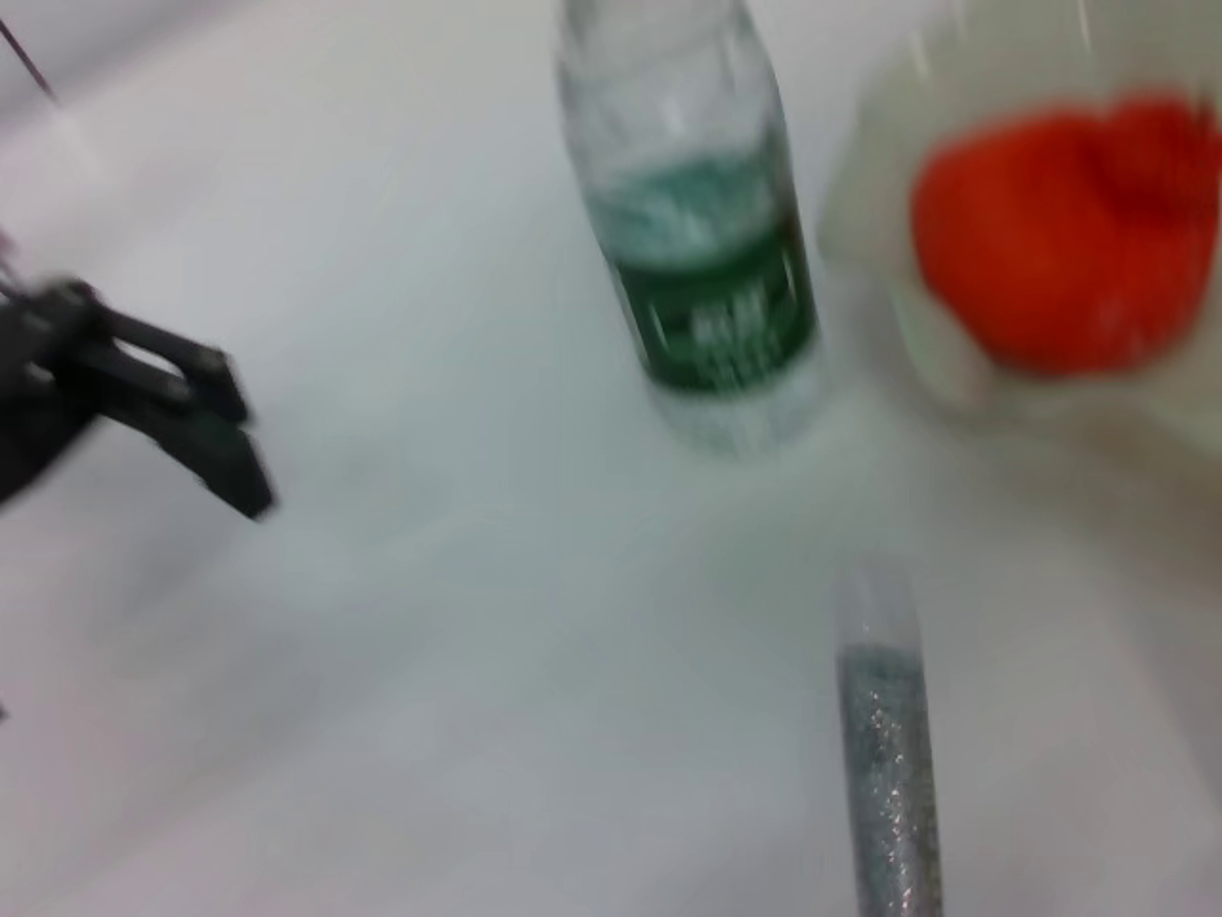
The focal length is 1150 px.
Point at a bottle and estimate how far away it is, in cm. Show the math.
Pixel: (676, 138)
Endpoints: (596, 237), (794, 204)
Apparent size = √((794 - 596)² + (237 - 204)²) = 201 px
Real size ≈ 5.6 cm
Distance = focal length × real size / apparent size = 1150 × 5.6 / 201 = 32.0 cm
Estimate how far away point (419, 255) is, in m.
0.492
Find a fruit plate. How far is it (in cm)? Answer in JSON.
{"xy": [999, 58], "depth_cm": 39.3}
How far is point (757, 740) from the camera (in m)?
0.312
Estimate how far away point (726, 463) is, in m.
0.376
